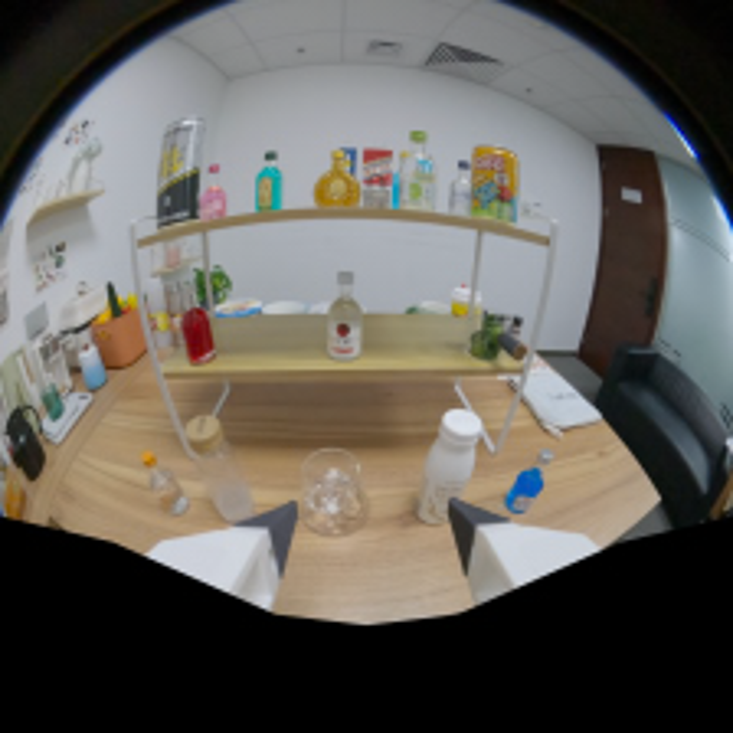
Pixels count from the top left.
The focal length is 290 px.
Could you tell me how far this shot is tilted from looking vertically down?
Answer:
61°.
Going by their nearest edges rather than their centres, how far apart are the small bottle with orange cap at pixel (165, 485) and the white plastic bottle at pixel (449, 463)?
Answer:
286 millimetres.
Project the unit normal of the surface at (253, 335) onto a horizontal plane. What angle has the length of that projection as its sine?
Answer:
0°.
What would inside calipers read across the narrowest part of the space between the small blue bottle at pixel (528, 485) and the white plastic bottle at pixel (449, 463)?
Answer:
89 millimetres.
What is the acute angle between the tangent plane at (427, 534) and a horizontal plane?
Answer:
0°.
